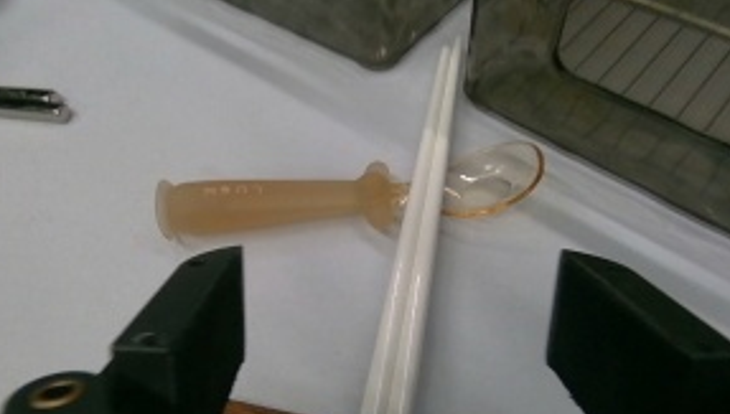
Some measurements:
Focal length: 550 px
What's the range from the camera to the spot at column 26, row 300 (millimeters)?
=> The spot at column 26, row 300 sits about 184 mm away.
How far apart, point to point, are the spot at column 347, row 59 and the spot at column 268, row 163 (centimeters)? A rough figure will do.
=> It's about 6 cm.
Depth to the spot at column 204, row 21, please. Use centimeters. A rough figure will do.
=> The spot at column 204, row 21 sits about 27 cm away.
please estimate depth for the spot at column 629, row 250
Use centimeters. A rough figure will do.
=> Approximately 18 cm.
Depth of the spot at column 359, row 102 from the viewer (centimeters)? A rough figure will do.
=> Roughly 23 cm from the viewpoint.
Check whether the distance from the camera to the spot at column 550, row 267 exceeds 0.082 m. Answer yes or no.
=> yes
